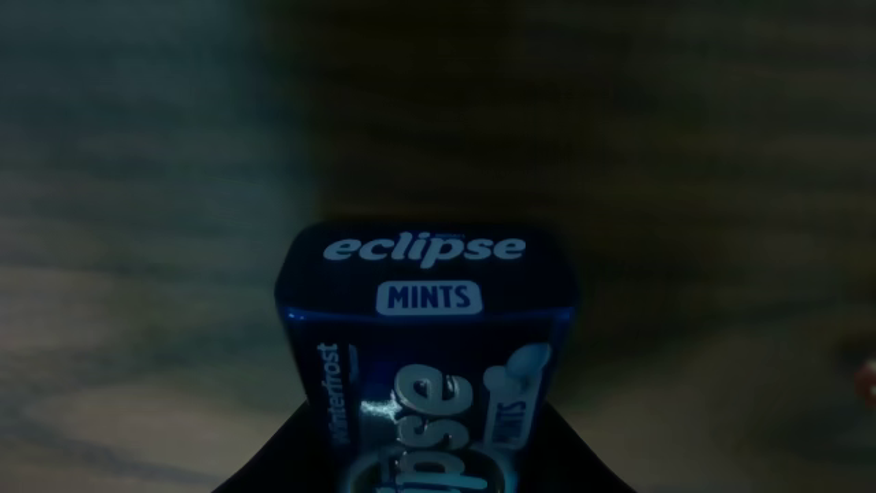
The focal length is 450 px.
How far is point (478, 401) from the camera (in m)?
0.061
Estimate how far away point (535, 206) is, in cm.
7.3
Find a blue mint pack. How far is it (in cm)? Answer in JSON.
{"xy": [427, 307], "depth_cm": 5.6}
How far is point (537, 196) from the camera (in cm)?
7.2
